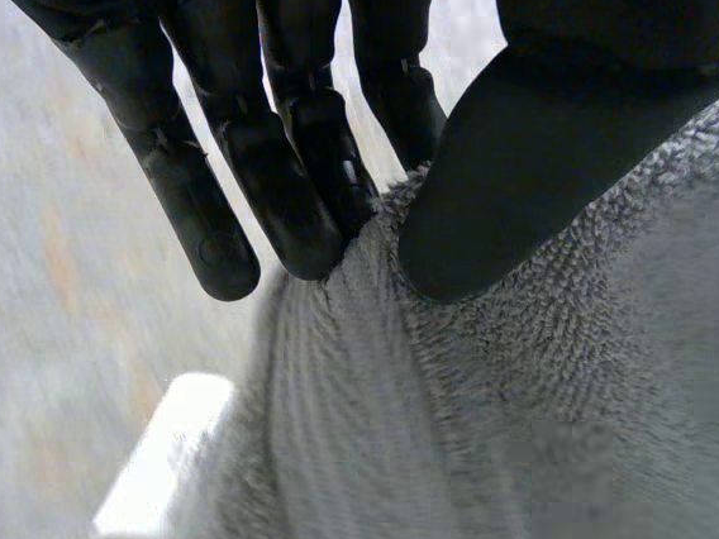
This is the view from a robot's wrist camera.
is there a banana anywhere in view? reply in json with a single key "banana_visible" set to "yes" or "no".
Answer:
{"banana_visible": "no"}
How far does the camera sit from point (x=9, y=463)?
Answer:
Approximately 426 mm.
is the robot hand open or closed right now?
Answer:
mostly closed, in a pinch
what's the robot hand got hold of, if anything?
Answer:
a grey fuzzy towel
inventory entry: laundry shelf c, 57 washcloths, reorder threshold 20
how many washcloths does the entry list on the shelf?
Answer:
the entry lists 57 washcloths.
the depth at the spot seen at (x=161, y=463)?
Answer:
Approximately 450 mm.
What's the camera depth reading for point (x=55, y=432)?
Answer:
Approximately 439 mm.
